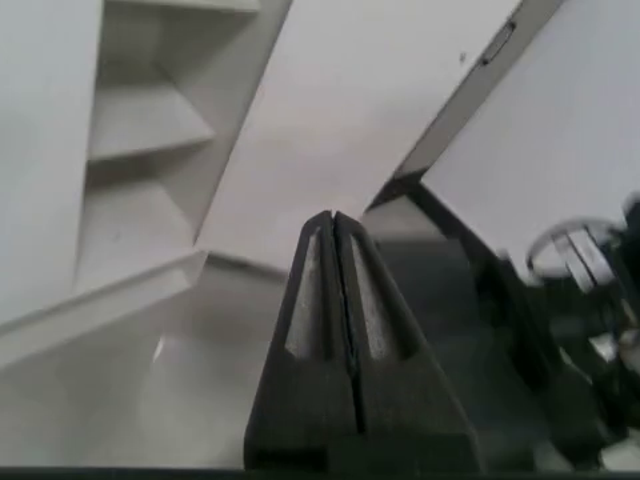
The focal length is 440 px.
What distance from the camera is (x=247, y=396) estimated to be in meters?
0.96

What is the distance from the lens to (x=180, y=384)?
0.91m

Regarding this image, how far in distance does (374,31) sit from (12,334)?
25.68 inches

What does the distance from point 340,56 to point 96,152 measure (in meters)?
0.37

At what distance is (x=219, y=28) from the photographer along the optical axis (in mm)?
607

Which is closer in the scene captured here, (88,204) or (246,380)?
(88,204)

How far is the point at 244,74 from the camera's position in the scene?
1.974 feet

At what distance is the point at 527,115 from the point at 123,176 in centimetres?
125.3

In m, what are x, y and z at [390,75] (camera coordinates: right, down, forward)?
(0.107, -0.257, 0.687)

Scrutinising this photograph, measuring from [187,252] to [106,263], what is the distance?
6.03 inches

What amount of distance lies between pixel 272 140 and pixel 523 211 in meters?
1.11

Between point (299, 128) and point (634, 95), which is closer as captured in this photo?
point (299, 128)

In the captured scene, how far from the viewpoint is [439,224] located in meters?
1.68

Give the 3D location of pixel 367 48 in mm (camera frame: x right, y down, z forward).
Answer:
(68, -282, 646)

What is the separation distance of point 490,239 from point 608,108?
20.65 inches

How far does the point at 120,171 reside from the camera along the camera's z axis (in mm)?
737

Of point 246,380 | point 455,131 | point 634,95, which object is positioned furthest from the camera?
point 455,131

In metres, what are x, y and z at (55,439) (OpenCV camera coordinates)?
(-0.472, 0.355, 0.734)

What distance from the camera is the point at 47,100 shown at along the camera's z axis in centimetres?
40.3

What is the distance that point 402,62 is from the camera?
0.68m

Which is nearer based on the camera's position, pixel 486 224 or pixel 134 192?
pixel 134 192

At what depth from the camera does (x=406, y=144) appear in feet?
2.65

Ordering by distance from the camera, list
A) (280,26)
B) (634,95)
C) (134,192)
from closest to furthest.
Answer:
(280,26)
(134,192)
(634,95)
